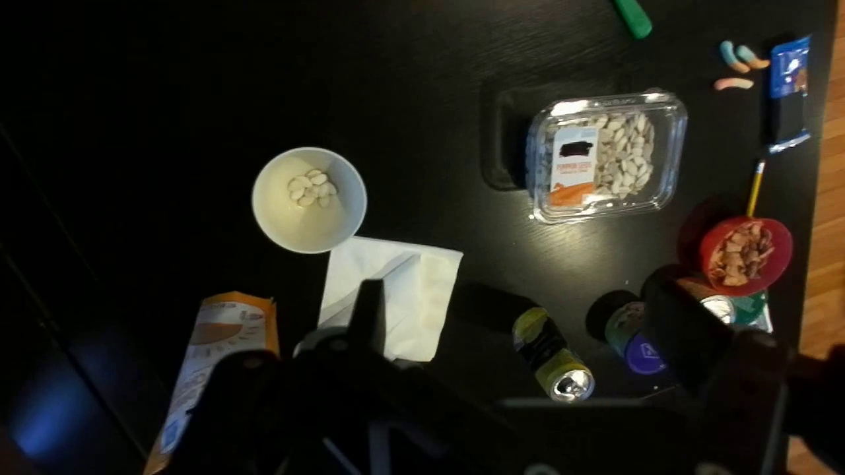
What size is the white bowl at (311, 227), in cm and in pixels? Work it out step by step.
Physical size ≈ 11.7 cm
Edge pixels: (261, 229), (356, 170)
Size in the image = √((356 - 261)² + (229 - 170)²) = 112 px
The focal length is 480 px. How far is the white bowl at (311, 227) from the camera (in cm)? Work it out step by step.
Depth = focal length · physical size / size in the image = 480 · 11.7 / 112 = 50.1 cm
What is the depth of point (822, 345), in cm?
197.0
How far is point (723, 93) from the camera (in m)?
0.618
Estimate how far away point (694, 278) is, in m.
0.710
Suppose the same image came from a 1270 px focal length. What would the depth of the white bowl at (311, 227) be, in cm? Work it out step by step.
Depth = focal length · physical size / size in the image = 1270 · 11.7 / 112 = 132.7 cm
